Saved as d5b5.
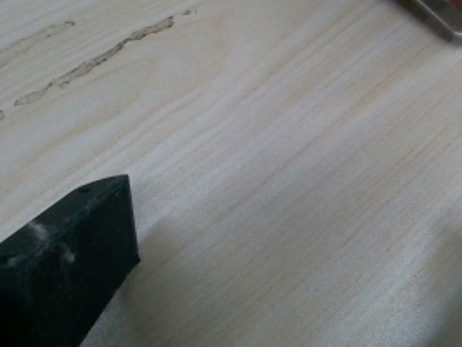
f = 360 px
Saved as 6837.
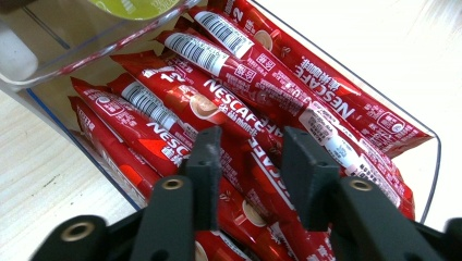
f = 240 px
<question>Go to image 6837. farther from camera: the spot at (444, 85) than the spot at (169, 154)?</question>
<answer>yes</answer>
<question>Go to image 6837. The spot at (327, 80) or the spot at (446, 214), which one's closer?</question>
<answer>spot at (327, 80)</answer>
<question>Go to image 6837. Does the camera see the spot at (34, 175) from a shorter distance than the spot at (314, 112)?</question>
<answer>no</answer>
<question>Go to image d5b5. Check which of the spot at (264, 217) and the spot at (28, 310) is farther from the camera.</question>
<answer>spot at (264, 217)</answer>
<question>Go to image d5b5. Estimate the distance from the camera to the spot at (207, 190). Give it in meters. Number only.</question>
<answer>0.108</answer>
